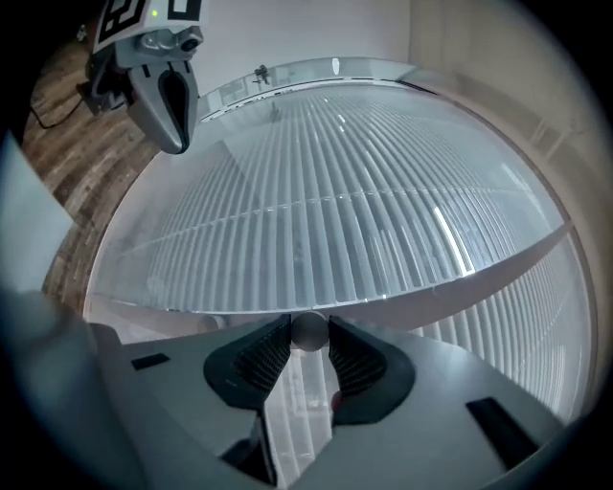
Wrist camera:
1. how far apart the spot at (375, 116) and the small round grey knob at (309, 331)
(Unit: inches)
23.6 in
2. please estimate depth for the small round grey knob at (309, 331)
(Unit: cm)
9.8 cm
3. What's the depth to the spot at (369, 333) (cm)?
6.7 cm
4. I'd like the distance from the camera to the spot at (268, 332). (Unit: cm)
7.3 cm
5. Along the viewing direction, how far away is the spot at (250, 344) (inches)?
2.4 in
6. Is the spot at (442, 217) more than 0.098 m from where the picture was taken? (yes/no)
Yes
